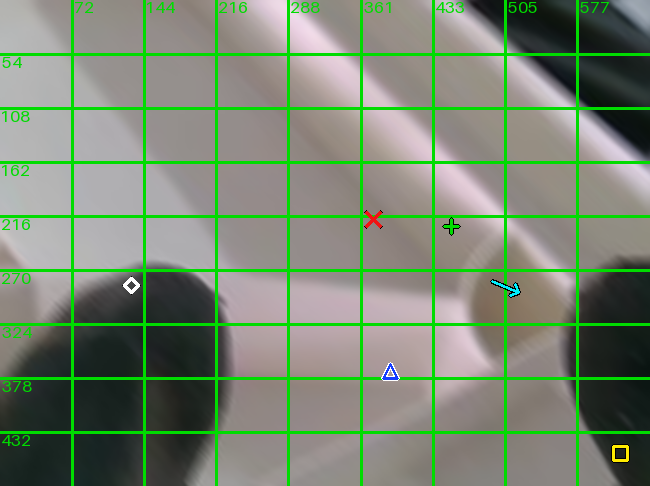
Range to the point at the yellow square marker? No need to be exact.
9 cm

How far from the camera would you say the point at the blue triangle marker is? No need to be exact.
23 cm

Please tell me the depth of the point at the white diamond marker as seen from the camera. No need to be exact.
9 cm

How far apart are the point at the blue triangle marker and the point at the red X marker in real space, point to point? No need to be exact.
5 cm

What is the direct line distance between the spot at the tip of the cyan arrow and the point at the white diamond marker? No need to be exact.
17 cm

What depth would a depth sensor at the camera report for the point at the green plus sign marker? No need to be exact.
26 cm

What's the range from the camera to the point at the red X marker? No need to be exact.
27 cm

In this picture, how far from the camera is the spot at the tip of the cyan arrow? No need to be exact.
24 cm

